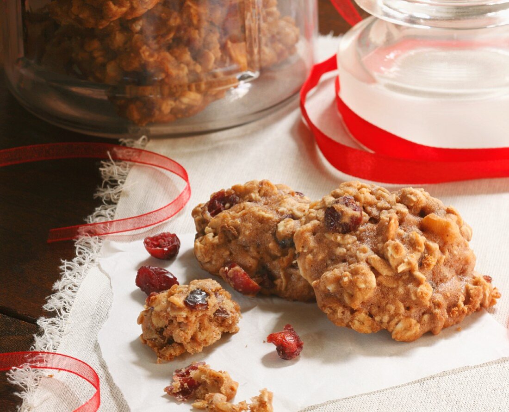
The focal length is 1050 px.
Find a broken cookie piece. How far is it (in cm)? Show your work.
Location: (187, 318)
Edge pixels: (140, 336), (235, 302)
Apparent size = sqrt((235 - 140)^2 + (336 - 302)^2) = 101 px
Real size ≈ 3.1 cm
Depth = focal length * real size / apparent size = 1050 * 3.1 / 101 = 32.2 cm
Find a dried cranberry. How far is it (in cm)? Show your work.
Location: (154, 279)
Edge pixels: (136, 278), (178, 281)
Apparent size = sqrt((178 - 136)^2 + (281 - 278)^2) = 42 px
Real size ≈ 1.4 cm
Depth = focal length * real size / apparent size = 1050 * 1.4 / 42 = 35.0 cm
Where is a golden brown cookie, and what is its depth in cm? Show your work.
Location: (390, 261)
Edge pixels: (300, 227), (495, 301)
Apparent size = sqrt((495 - 300)^2 + (301 - 227)^2) = 209 px
Real size ≈ 6.6 cm
Depth = focal length * real size / apparent size = 1050 * 6.6 / 209 = 33.2 cm
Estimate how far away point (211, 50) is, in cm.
42.3
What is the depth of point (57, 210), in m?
0.400
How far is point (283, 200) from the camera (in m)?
0.358
